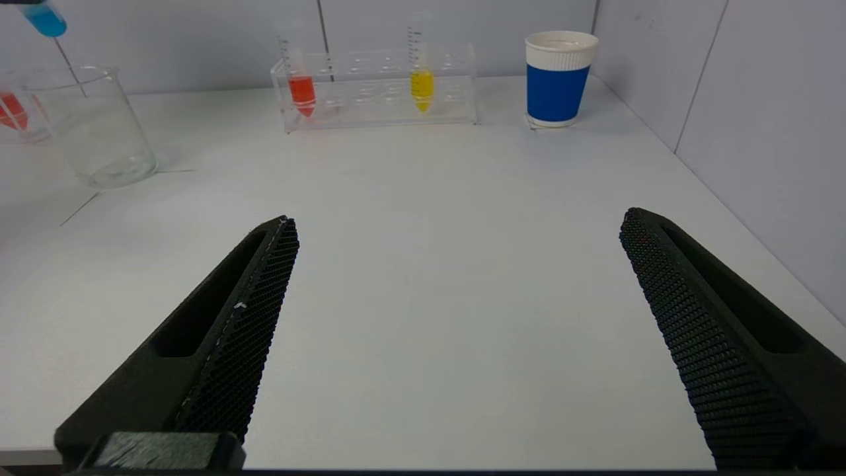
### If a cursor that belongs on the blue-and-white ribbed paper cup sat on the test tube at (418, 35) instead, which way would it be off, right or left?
left

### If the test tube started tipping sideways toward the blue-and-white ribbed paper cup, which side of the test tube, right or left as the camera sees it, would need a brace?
right

